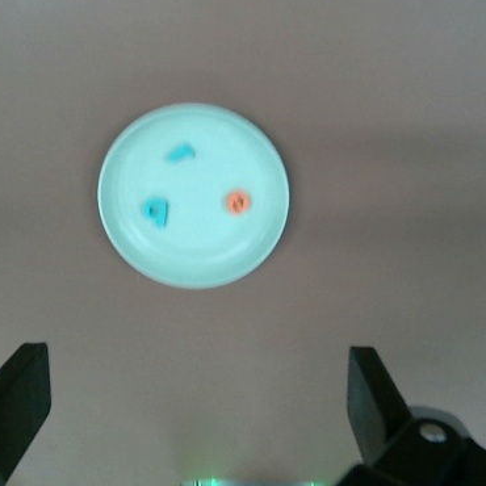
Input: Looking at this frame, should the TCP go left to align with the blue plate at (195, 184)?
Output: yep
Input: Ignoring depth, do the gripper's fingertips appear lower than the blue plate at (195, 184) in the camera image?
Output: yep
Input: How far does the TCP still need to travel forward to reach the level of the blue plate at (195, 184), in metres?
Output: 0.387 metres
